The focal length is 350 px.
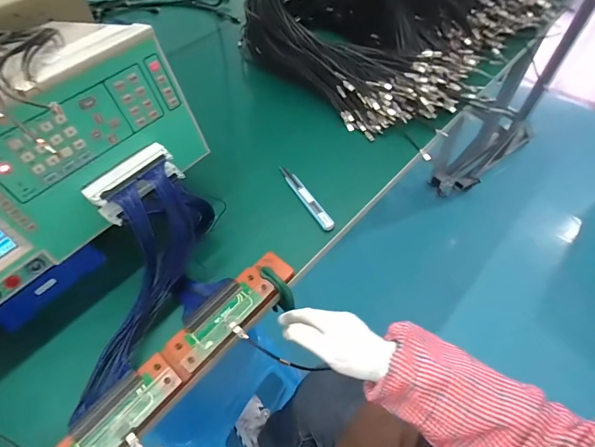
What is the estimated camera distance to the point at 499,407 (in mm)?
337

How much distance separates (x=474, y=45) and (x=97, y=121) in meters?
0.75

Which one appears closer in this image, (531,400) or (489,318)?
(531,400)

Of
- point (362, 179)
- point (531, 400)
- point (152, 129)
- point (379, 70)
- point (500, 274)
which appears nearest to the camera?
point (531, 400)

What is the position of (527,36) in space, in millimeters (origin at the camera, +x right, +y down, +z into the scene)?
(531, -431, 806)

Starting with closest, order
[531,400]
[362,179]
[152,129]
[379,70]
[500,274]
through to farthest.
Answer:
1. [531,400]
2. [152,129]
3. [379,70]
4. [362,179]
5. [500,274]

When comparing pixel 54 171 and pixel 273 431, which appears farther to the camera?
pixel 273 431

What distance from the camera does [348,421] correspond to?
1.724ft

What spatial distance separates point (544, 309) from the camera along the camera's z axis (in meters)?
1.48

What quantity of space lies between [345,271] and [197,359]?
4.990 ft

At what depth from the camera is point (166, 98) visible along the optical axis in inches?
16.73

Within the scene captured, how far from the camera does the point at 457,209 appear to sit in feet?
5.11

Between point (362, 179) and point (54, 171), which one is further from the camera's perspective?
point (362, 179)

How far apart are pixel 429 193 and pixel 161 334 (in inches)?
54.07

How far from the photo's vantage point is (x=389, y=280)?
6.167ft

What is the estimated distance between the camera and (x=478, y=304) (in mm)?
1664

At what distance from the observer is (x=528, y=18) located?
76.9 centimetres

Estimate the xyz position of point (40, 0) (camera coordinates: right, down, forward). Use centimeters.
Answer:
(-45.3, -39.4, 61.7)

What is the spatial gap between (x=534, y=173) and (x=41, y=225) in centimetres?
160.0

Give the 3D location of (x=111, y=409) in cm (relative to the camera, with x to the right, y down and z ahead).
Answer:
(-20.2, 20.1, 37.8)

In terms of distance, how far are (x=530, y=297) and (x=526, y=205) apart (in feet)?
1.34

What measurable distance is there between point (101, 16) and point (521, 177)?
1542mm

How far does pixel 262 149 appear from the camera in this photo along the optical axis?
0.73 metres
